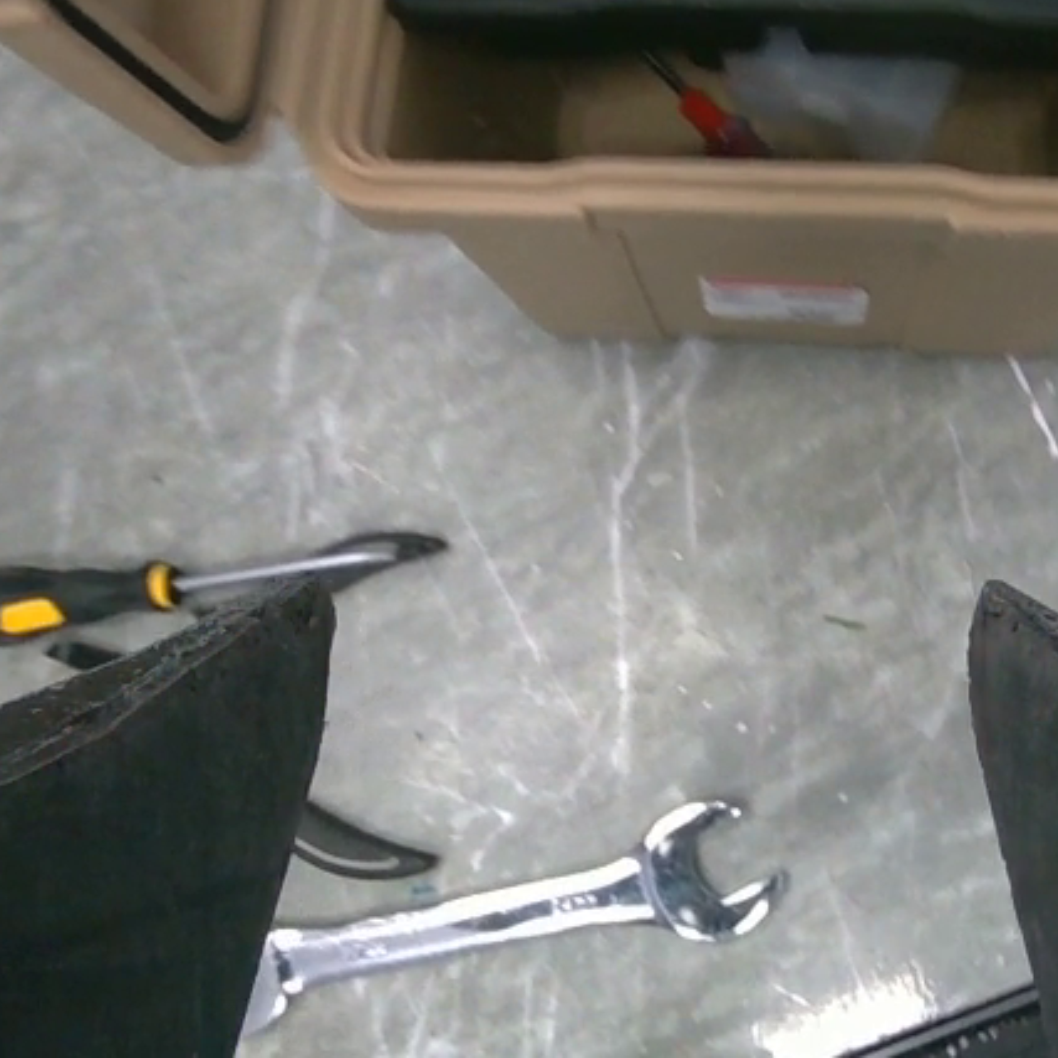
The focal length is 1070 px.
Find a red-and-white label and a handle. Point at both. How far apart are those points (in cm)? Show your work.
Red-and-white label: pixel (744, 301), depth ≈ 36.4 cm
Handle: pixel (6, 605), depth ≈ 40.4 cm
Offset in the image plane ≈ 30.0 cm
Depth offset = 40.4 − 36.4 = 4.0 cm
Distance = √(offset in the image plane² + depth offset²) = √(30.0² + 4.0²) = 30.3 cm
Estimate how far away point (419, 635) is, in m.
0.415
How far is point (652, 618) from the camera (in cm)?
40.8
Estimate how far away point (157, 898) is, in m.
0.099
